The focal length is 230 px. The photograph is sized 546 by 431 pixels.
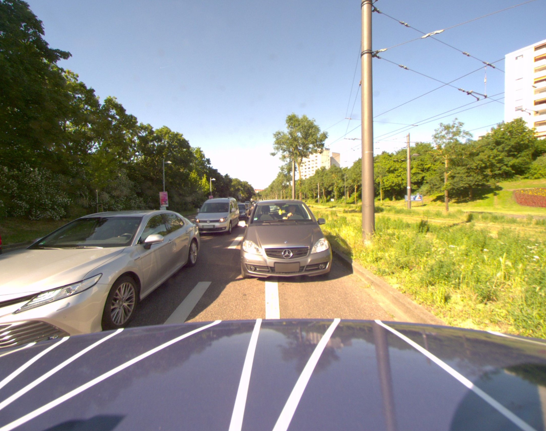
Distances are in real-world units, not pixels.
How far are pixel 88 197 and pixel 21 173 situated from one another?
4583mm

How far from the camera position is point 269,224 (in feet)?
20.6

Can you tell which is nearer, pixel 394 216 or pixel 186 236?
pixel 186 236

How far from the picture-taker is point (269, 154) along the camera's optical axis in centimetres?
2091

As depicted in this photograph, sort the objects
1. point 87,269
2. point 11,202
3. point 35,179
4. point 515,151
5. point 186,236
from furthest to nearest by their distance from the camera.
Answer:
point 515,151 → point 35,179 → point 11,202 → point 186,236 → point 87,269

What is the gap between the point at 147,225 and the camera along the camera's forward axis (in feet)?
12.9

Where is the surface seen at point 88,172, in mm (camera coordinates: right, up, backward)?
(-16824, 3898, -19688)

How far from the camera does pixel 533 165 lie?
36.3 meters

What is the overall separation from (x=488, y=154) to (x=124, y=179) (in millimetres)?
45281

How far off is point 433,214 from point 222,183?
47.9 meters

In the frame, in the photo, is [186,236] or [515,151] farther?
[515,151]

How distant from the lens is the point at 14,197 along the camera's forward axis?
12621 mm

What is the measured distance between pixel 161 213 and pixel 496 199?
44.7m

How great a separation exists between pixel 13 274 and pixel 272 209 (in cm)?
440

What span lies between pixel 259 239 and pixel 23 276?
3301 millimetres

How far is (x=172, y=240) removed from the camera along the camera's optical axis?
462cm

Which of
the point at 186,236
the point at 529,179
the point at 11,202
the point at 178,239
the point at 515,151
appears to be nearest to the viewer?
the point at 178,239

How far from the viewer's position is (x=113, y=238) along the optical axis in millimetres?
4362

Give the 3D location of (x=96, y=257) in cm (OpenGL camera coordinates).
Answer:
(-248, -58, -310)

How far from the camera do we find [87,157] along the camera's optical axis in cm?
1883

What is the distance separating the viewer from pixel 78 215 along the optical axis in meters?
16.1

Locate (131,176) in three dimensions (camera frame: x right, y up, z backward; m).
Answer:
(-16.77, 4.61, -25.99)

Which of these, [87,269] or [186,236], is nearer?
[87,269]
